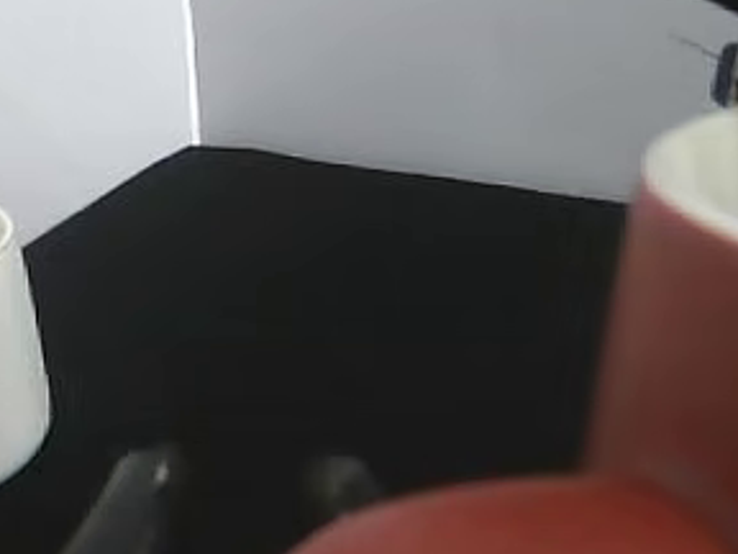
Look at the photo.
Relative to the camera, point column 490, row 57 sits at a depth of 73.4 cm.
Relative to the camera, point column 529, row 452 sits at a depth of 49.1 cm.
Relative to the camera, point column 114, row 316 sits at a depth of 58.4 cm.
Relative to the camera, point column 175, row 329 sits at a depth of 57.5 cm.
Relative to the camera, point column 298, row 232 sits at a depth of 67.7 cm.
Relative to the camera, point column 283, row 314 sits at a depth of 59.1 cm.
